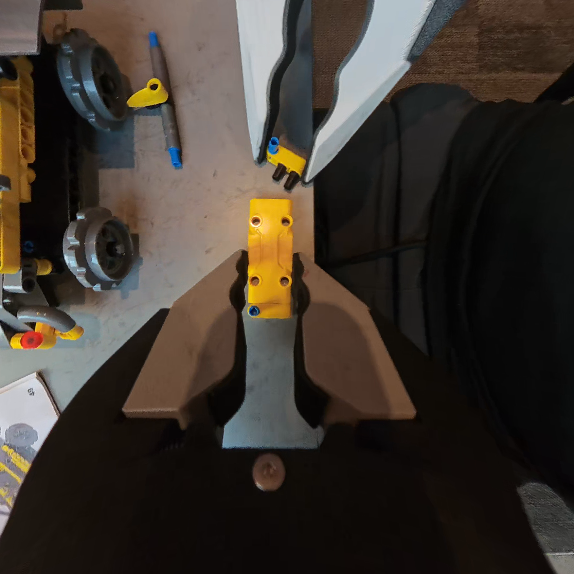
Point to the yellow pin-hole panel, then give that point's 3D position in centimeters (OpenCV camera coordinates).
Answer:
(269, 237), at (-1.0, -2.7, 14.7)

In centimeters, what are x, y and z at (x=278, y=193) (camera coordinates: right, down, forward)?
(-0.6, -5.4, 15.4)

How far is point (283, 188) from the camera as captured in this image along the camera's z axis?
154 mm

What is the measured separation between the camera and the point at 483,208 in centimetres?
21.3

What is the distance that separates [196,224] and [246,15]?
0.093 metres

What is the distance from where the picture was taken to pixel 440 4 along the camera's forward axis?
93 millimetres

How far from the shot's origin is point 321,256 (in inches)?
11.16

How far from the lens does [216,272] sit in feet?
0.366

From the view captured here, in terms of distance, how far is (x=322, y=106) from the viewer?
2.699ft

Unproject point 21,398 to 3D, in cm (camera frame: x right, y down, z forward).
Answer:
(-14.7, 6.1, 14.3)

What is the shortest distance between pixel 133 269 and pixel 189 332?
8.9 cm

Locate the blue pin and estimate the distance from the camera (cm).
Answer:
[253, 310], 14.6 cm

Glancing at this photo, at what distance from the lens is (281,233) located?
0.484 ft

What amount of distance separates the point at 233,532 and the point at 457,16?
129.7cm

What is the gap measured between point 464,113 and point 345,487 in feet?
1.090

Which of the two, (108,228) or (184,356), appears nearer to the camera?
(184,356)

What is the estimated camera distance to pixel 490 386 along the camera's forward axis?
21.3 cm

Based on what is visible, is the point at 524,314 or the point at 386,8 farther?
the point at 524,314
